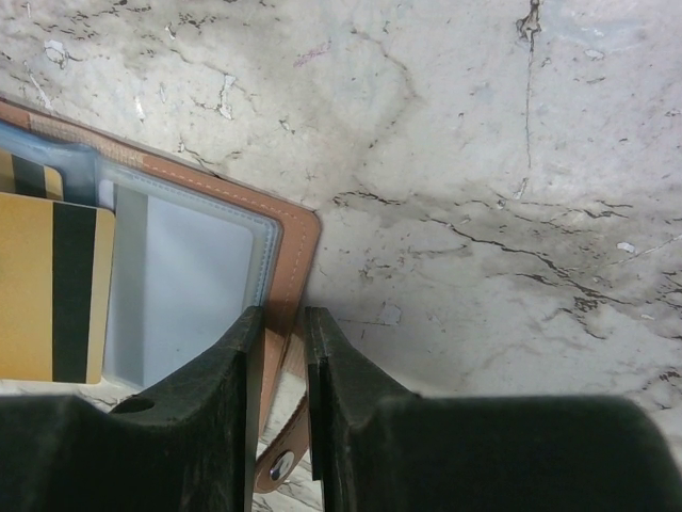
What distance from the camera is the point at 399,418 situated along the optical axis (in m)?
0.033

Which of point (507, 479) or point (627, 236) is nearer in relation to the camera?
point (507, 479)

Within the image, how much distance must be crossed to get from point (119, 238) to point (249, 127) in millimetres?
64

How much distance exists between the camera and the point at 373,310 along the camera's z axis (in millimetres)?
144

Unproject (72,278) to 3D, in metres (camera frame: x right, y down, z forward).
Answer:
(-0.094, 0.008, 0.155)

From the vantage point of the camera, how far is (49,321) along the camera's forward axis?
0.527 feet

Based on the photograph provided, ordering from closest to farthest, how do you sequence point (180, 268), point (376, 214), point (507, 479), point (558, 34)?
point (507, 479) → point (558, 34) → point (376, 214) → point (180, 268)

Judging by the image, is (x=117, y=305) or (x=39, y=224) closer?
(x=39, y=224)

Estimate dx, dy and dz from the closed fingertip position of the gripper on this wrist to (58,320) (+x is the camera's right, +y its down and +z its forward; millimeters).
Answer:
(-86, 4, 13)

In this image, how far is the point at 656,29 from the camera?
0.097m

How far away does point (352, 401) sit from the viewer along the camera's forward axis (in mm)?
75

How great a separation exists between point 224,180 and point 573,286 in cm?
10.1

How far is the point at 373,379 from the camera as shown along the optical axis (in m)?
0.088

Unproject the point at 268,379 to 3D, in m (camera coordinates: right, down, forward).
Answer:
(-0.027, 0.045, 0.166)

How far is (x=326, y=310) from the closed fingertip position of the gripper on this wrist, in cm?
1.8

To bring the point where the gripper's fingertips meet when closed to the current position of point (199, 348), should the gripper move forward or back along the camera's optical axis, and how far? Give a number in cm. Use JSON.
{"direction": "forward", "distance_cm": 1.9}

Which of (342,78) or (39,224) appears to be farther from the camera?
(39,224)

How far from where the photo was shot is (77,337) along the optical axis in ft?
0.549

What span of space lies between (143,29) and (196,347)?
0.347 ft

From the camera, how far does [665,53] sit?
0.098 meters

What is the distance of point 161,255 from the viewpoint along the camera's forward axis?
0.153m

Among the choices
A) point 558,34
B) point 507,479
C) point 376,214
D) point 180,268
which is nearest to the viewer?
point 507,479

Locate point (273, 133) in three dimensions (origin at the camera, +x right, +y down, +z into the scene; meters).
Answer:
(-0.019, -0.034, 0.127)

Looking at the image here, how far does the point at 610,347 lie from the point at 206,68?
13.3 centimetres

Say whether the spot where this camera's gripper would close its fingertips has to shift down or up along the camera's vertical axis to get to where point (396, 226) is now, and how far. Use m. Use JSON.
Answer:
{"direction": "up", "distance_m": 0.027}

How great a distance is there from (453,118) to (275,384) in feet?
0.356
